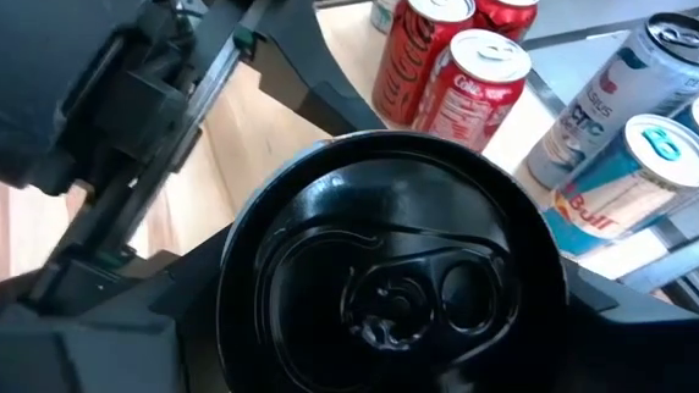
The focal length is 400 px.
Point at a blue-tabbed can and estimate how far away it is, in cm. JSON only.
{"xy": [656, 162], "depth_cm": 22.3}
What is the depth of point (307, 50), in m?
0.139
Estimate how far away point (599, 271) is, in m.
0.331
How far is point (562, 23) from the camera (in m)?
2.048
